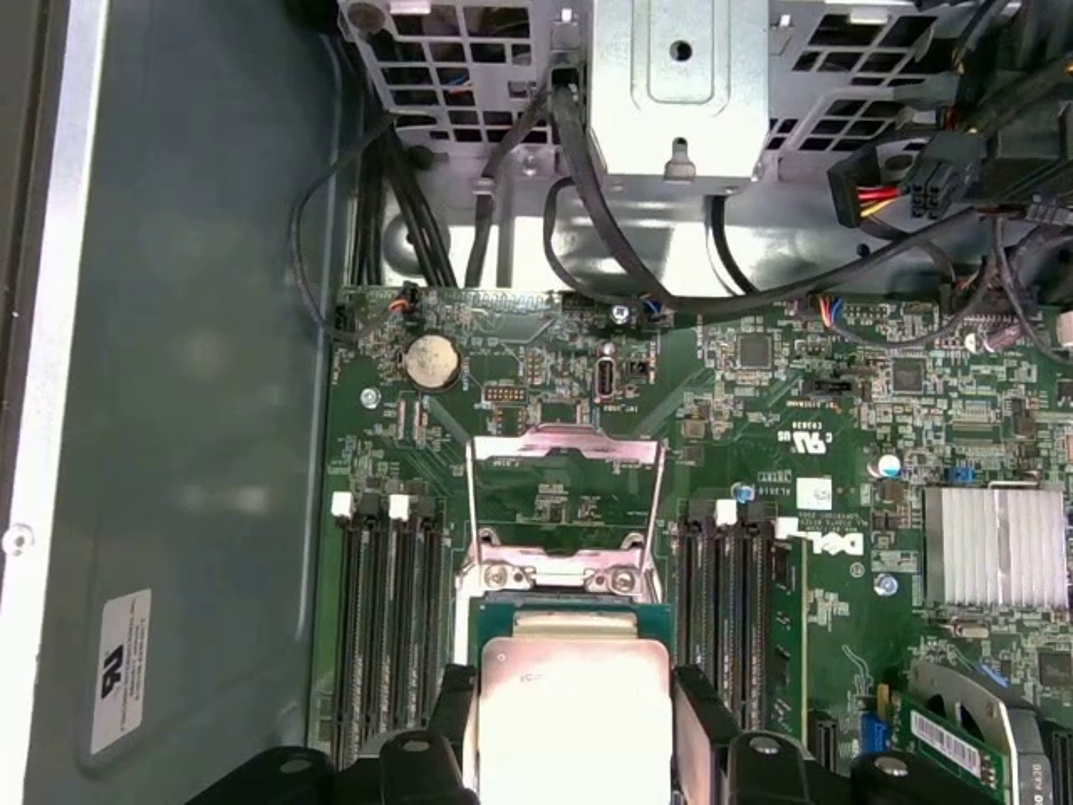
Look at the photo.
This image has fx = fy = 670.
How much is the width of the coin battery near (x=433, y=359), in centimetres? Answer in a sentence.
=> A grasp on the coin battery near (x=433, y=359) requires a jaw opening of about 2.2 centimetres.
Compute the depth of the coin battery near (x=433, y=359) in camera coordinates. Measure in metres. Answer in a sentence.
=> The coin battery near (x=433, y=359) appears at a camera distance of 0.251 metres.
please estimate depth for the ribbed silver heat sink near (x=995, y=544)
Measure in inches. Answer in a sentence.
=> The range from the camera to the ribbed silver heat sink near (x=995, y=544) is 9.2 inches.
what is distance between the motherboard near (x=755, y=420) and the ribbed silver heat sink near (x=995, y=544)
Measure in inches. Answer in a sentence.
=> The Euclidean distance from the motherboard near (x=755, y=420) to the ribbed silver heat sink near (x=995, y=544) measures 3.7 inches.
